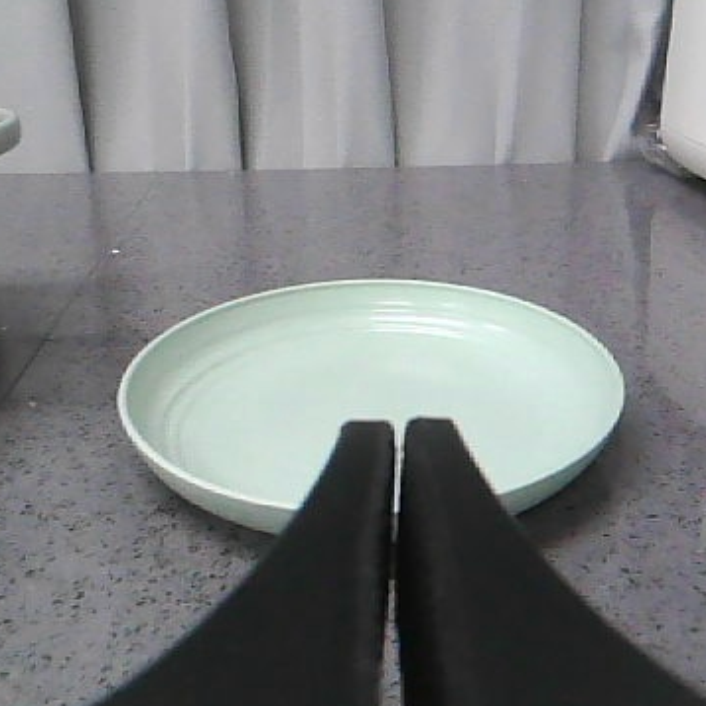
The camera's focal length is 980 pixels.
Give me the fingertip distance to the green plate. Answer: Something like 30.2 centimeters.
